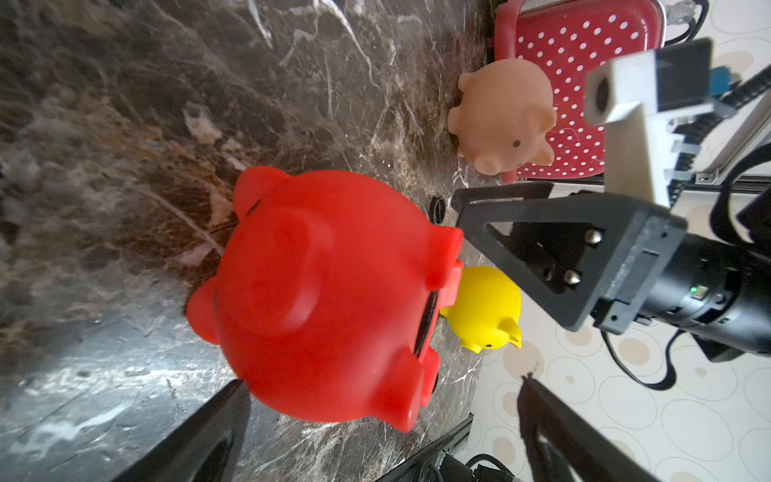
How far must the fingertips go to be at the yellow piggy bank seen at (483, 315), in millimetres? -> 310
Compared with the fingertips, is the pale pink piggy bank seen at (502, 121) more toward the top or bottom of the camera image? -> top
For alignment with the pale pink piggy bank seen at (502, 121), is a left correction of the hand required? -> no
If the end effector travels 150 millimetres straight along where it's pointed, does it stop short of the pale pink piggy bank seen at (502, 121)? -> yes
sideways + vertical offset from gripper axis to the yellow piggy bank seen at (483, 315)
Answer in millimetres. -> 139 right / 164 down
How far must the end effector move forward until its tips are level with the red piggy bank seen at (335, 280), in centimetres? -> 1
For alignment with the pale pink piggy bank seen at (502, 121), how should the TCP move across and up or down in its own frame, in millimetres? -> 126 right / 65 up
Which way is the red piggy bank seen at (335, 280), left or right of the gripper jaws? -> left
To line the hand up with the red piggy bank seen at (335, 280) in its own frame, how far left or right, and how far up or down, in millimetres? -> 15 left / 39 up
